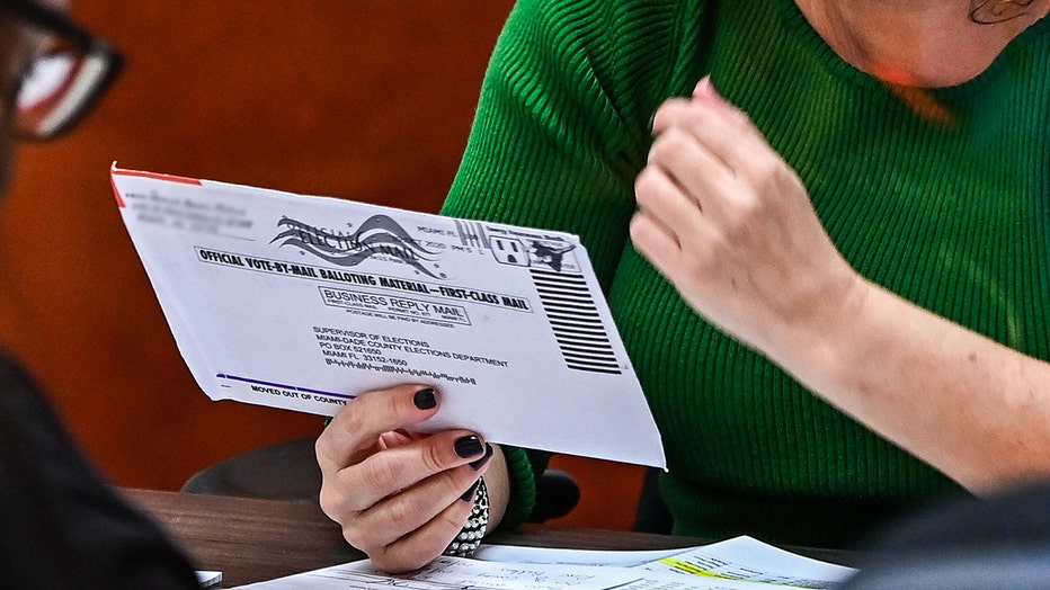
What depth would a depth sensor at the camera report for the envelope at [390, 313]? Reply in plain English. The camera is separated from the envelope at [390, 313] by 0.828 m.
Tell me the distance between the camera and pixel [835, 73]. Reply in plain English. From the look of it, pixel [835, 73] is 0.989 m from the camera.
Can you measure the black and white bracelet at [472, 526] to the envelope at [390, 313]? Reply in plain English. A string stretched from the black and white bracelet at [472, 526] to the envelope at [390, 313] would measure 0.138 m.
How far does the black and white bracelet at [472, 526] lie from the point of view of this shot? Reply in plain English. The picture puts the black and white bracelet at [472, 526] at a depth of 0.915 m.
